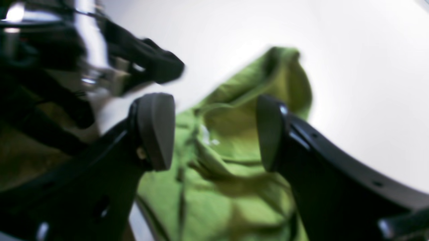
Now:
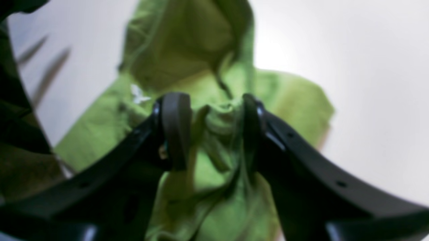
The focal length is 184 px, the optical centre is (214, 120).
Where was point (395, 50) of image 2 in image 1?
[407, 132]
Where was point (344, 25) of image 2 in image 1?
[368, 103]
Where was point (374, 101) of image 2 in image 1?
[388, 172]
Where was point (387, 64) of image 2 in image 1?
[400, 142]
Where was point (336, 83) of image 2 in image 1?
[358, 151]
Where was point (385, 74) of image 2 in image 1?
[398, 151]
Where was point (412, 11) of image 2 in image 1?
[423, 102]
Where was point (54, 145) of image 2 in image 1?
hidden
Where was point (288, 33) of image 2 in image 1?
[321, 100]
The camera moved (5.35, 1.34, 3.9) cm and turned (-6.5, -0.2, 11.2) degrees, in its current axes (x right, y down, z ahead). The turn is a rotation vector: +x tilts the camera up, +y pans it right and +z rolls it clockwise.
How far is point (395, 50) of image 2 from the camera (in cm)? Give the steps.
Match in image 1: (407, 132)
Lens distortion: small
Without the rotation = (407, 132) rotated by (6.5, 0.2, -11.2) degrees = (407, 73)
Shift in y = 73 - 50 = 23 px
Pixels from centre = 73 - 120 = -47 px
Depth = (focal length * move down - pixels from centre * move ahead) / shift = (184 * 1.34 - (-47) * 3.9) / 23 = (246.56 - (-183.3)) / 23 = 429.86 / 23 = 18.7 cm
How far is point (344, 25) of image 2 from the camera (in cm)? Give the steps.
Match in image 1: (368, 103)
Lens distortion: small
Without the rotation = (368, 103) rotated by (6.5, 0.2, -11.2) degrees = (365, 51)
Shift in y = 51 - 25 = 26 px
Pixels from centre = 51 - 120 = -69 px
Depth = (focal length * move down - pixels from centre * move ahead) / shift = (184 * 1.34 - (-69) * 3.9) / 26 = (246.56 - (-269.1)) / 26 = 515.66 / 26 = 19.8 cm
